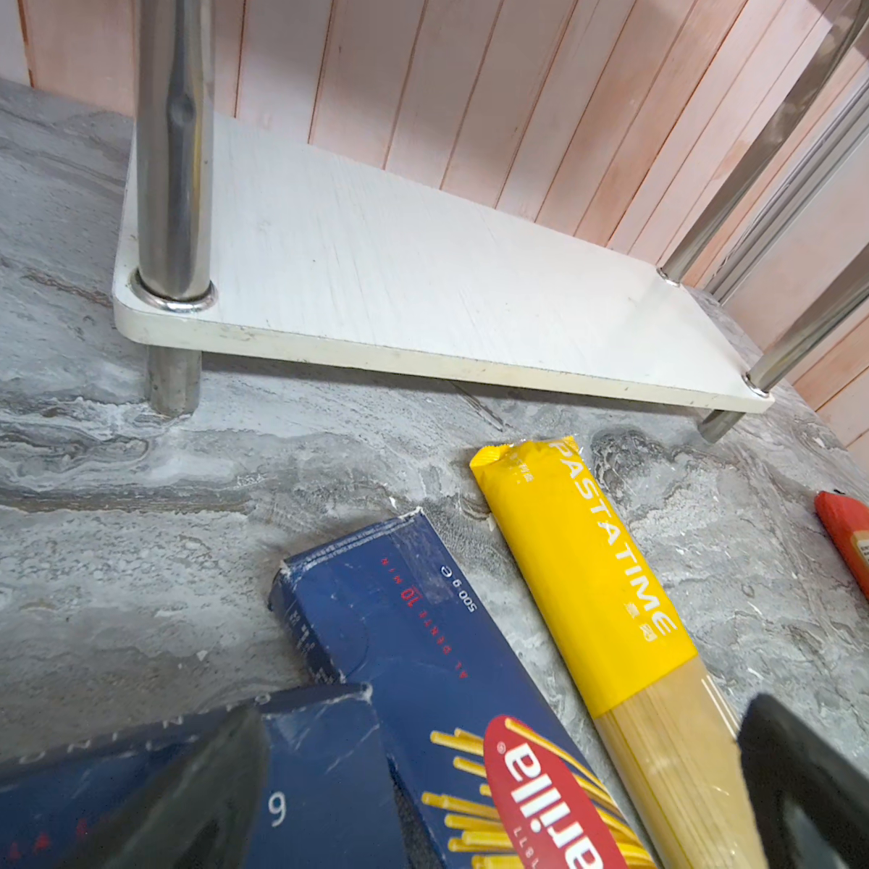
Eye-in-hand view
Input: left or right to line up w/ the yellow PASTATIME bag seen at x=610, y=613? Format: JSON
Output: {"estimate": "right"}
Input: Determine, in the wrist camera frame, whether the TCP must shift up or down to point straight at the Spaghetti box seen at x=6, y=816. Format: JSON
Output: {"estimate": "down"}
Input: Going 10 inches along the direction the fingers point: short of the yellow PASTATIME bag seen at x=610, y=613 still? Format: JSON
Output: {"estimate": false}
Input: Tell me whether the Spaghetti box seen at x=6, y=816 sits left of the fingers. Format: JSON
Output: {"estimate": true}
